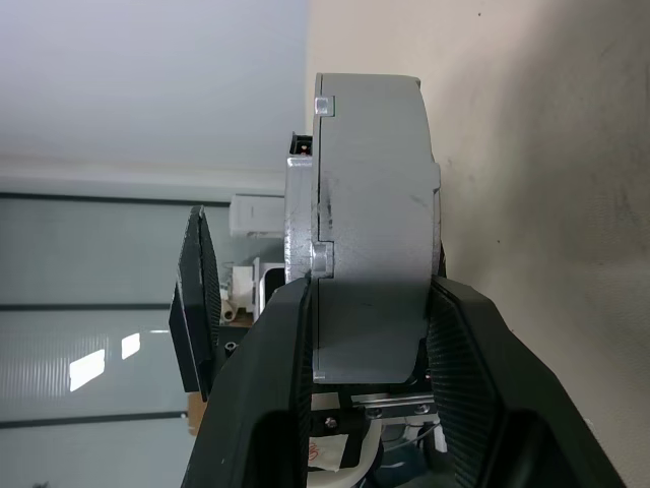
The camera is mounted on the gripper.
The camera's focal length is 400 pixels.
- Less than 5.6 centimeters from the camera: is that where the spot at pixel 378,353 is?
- No.
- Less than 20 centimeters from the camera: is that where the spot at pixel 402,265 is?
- Yes.
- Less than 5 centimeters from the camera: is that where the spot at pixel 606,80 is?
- No.
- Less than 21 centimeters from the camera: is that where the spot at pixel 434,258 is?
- Yes.
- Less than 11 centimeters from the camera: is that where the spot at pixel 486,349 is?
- Yes.
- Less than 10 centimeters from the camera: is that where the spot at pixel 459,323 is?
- Yes.
